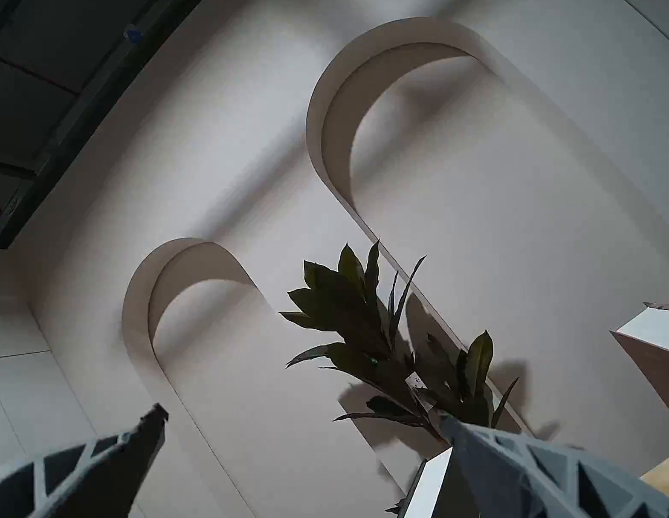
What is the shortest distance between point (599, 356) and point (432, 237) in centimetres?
77.3

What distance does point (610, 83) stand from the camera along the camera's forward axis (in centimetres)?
136.7

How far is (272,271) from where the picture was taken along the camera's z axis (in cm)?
170.7

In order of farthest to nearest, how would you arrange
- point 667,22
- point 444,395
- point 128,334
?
point 128,334, point 667,22, point 444,395

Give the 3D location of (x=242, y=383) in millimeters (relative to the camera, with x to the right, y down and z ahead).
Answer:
(-440, 588, 1913)

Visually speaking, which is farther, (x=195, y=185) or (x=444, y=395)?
(x=195, y=185)

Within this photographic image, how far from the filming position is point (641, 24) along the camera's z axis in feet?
4.39

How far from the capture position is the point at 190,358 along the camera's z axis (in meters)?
2.03

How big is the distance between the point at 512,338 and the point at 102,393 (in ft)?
6.40

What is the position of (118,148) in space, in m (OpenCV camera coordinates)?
(-1.088, -0.580, 2.046)

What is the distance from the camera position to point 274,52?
180.1 centimetres

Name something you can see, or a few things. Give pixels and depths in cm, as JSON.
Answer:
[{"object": "arched wall", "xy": [515, 248], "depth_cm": 160.0}]

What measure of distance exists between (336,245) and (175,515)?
1.49 metres

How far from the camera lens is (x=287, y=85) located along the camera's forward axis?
176.4cm

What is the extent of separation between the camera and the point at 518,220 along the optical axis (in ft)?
5.27

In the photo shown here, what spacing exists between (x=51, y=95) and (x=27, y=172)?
2192 millimetres

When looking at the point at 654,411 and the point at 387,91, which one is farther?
the point at 387,91

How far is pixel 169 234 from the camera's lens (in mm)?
1895
